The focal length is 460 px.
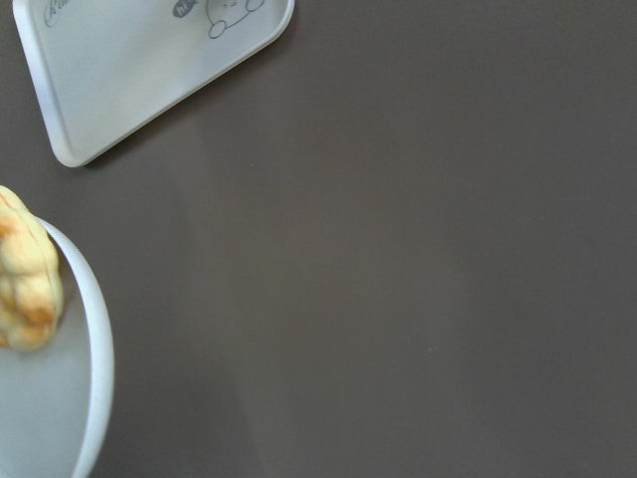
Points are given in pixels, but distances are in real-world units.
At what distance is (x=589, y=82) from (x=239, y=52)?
0.26m

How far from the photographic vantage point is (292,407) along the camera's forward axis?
38.9 cm

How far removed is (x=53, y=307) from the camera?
26.6 cm

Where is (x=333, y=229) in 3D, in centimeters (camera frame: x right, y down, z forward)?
(1.1, -0.6, 36.1)

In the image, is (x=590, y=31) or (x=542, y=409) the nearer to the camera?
(x=590, y=31)

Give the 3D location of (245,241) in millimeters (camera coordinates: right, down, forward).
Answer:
(-64, 3, 399)

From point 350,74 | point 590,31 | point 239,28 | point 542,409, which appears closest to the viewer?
point 590,31

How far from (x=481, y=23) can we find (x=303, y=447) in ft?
1.15

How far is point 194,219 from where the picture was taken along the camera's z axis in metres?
0.42

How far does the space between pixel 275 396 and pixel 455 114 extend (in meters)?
0.27

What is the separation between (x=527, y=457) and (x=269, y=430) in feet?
0.68

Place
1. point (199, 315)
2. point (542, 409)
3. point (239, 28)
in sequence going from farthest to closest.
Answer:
point (199, 315), point (239, 28), point (542, 409)

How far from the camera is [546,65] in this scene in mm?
288

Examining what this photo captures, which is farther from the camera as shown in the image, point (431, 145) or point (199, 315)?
point (199, 315)

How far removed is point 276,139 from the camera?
378 mm

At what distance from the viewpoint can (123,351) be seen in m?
0.47

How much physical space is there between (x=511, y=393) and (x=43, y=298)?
30.0 centimetres

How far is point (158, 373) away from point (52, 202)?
22.9 centimetres

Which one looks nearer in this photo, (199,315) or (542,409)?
(542,409)

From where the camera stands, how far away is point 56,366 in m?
0.28

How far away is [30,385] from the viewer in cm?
28.7

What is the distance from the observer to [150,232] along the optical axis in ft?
1.47

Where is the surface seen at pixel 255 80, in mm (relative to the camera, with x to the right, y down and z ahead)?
(-54, -131, 382)
